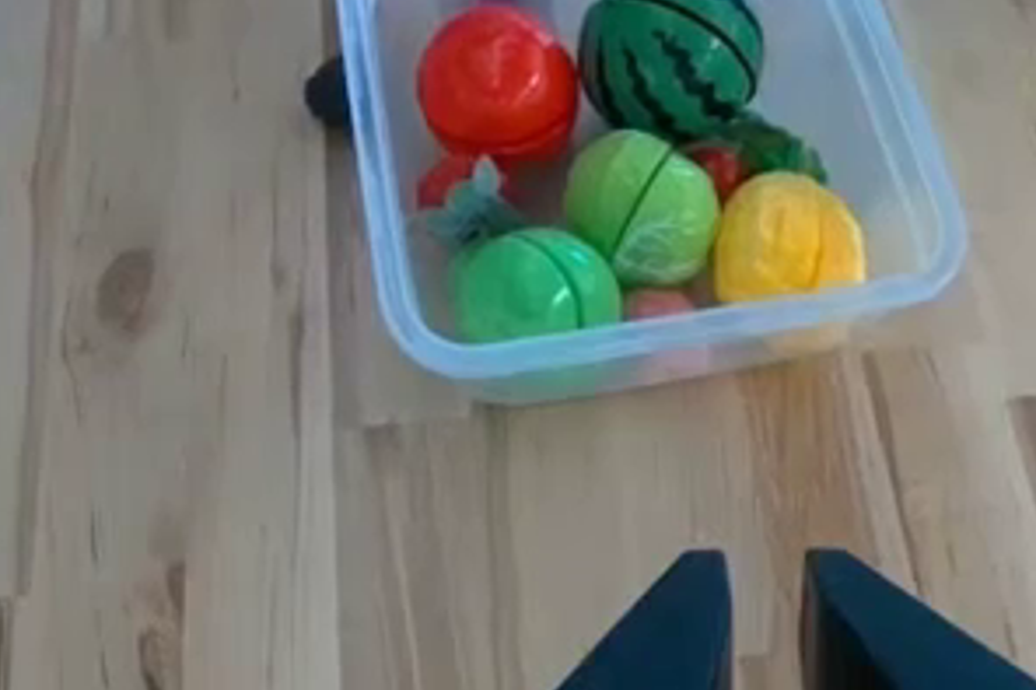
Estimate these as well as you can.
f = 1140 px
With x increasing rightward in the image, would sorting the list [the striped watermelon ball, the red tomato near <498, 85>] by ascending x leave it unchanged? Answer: No
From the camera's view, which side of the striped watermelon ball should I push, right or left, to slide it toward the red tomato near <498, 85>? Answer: Right
